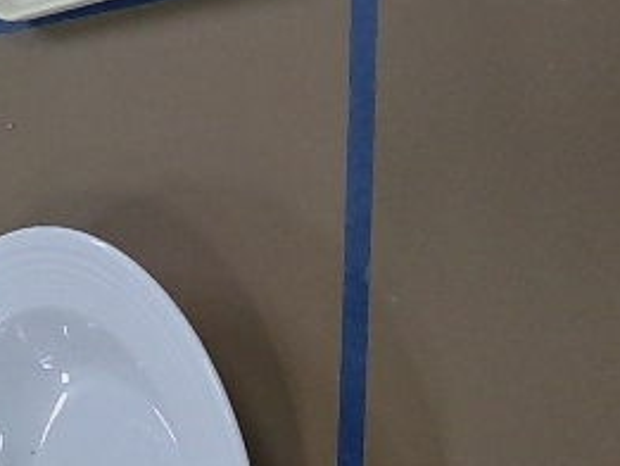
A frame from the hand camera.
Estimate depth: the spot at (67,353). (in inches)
Around 16.0 in.
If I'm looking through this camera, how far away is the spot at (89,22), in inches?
Around 16.9 in.
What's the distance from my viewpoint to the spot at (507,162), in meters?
Around 0.309 m.
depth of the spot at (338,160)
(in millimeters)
Around 347 mm.
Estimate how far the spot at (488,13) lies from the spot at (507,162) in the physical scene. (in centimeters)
Around 4.2 cm.
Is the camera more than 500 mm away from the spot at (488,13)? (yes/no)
No.
